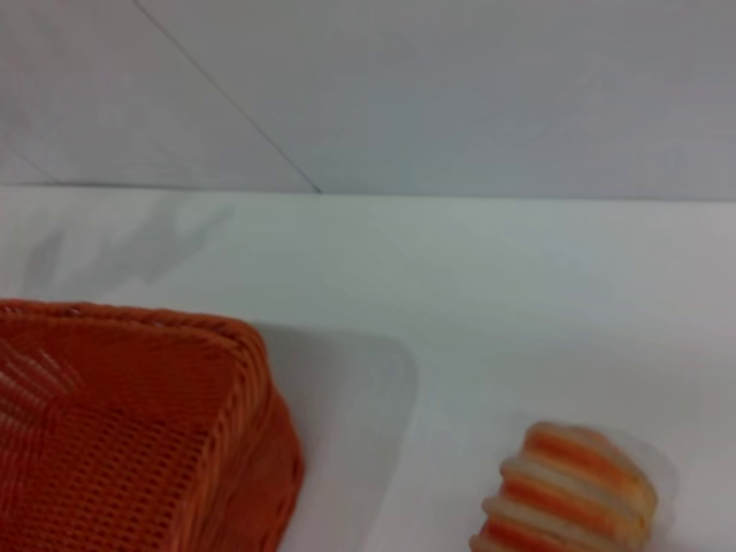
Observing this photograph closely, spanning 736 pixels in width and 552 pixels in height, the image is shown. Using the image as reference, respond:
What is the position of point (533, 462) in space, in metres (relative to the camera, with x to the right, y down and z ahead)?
(0.068, 0.080, 0.304)

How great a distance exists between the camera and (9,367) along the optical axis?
0.489 m

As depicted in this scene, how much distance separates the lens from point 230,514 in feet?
1.063

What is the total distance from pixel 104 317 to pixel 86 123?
0.226m

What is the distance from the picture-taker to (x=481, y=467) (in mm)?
350

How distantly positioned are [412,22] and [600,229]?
6.17 inches

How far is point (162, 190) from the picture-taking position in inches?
24.58

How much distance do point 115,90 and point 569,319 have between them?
347 millimetres

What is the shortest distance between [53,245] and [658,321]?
557 mm

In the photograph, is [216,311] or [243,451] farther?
[216,311]

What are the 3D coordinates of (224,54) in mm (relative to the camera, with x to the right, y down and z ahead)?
(-87, -129, 404)

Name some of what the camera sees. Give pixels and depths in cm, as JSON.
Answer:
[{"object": "striped cream oblong bread", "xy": [570, 489], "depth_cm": 29.1}, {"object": "orange woven wicker basket", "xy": [127, 437], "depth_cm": 46.7}]

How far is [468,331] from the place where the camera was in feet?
1.301

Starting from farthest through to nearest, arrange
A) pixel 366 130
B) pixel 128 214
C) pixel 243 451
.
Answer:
pixel 128 214 → pixel 366 130 → pixel 243 451

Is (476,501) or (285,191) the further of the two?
(285,191)

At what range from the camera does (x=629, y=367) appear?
34.2 centimetres

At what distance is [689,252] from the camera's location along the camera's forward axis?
35.7 cm

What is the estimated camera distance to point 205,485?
0.297 m
